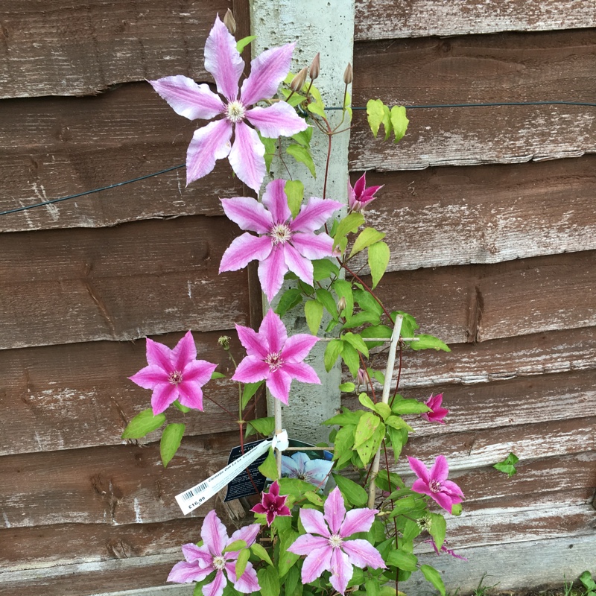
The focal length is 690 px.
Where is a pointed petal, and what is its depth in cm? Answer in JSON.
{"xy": [223, 59], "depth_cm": 58.8}
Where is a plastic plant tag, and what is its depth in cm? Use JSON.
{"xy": [226, 474], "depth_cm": 75.9}
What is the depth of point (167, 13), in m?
0.75
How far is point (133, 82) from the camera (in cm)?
78.0
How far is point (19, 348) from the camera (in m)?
0.92
